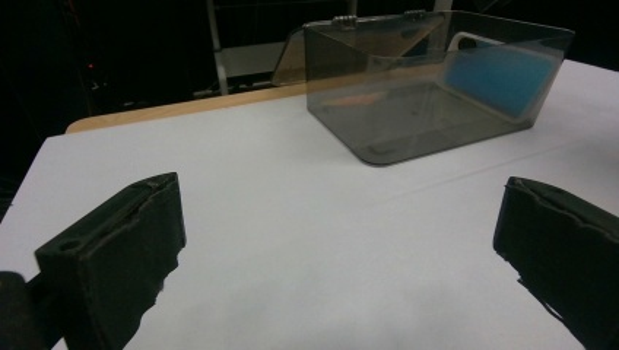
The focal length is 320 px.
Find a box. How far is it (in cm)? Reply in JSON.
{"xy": [428, 80], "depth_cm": 25.9}
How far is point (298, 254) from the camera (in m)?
0.212
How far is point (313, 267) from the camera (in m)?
0.203
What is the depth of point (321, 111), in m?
0.359
